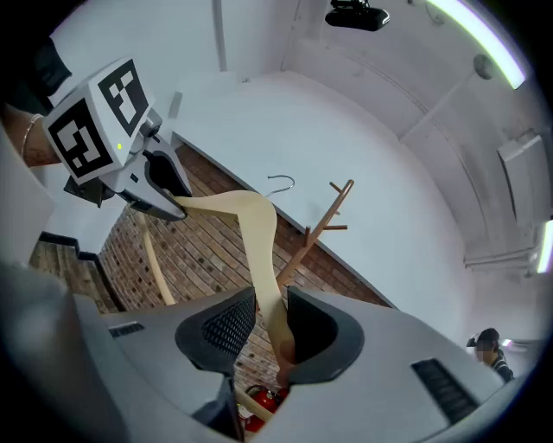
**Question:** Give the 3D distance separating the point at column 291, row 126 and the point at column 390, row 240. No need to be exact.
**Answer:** around 1116 mm

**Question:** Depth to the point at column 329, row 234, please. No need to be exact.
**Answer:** around 696 mm

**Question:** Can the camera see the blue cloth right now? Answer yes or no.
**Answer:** no

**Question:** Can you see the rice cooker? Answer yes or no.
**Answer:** no

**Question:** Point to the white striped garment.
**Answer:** I don't see a white striped garment.

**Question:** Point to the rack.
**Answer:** column 320, row 229

